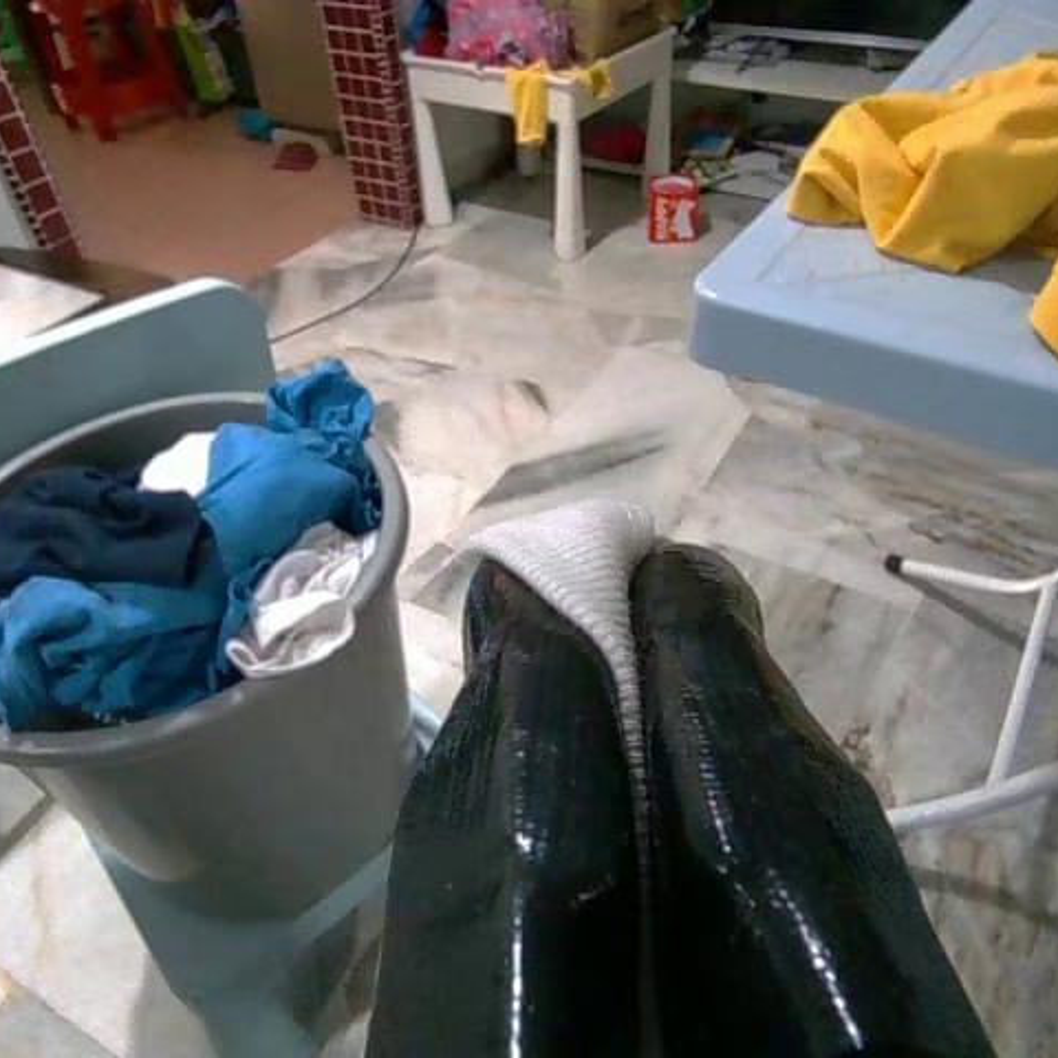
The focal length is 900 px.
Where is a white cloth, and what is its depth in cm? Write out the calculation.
Pixel: (303, 611)
Opposite edges: (262, 580), (354, 628)
Apparent span = sqrt((354 - 262)**2 + (628 - 580)**2) = 104 px
True span ~ 5.7 cm
Depth = focal length * true span / apparent span = 900 * 5.7 / 104 = 49.3 cm
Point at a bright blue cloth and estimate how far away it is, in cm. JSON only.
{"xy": [67, 651], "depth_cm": 45.1}
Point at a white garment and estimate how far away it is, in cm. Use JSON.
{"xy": [179, 468], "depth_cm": 58.4}
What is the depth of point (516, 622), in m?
0.076
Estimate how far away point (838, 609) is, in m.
1.224
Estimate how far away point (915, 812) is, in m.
0.913
